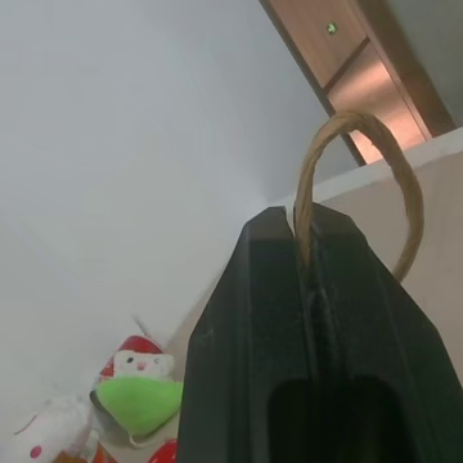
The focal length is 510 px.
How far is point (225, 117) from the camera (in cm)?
94.5
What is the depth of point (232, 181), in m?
0.903
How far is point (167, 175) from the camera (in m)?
0.816
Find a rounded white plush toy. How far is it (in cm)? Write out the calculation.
Location: (48, 443)
Endpoints: (9, 445), (81, 450)
Size in pixels = sqrt((81 - 9)^2 + (450 - 445)^2) = 72 px
Real size ≈ 5.8 cm
Distance from the camera = focal length * real size / size in pixels = 510 * 5.8 / 72 = 41.1 cm
